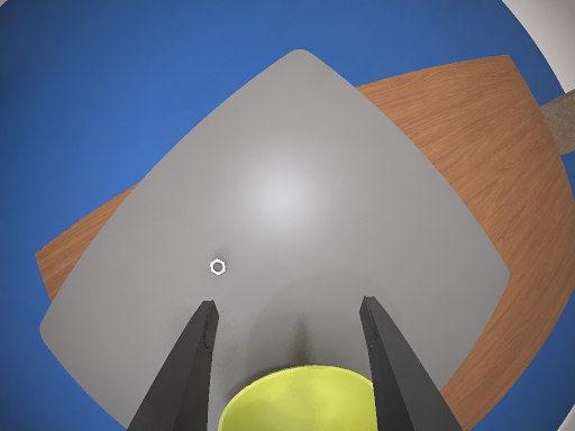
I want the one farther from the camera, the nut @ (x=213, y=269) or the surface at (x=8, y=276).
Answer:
The surface at (x=8, y=276).
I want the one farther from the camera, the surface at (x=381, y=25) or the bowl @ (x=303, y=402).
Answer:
The surface at (x=381, y=25).
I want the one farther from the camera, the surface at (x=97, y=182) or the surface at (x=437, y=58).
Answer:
The surface at (x=437, y=58).
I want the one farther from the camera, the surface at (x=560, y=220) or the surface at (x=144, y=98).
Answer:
The surface at (x=144, y=98).
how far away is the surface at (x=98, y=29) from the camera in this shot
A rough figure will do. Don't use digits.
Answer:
One thousand twenty-six millimetres.
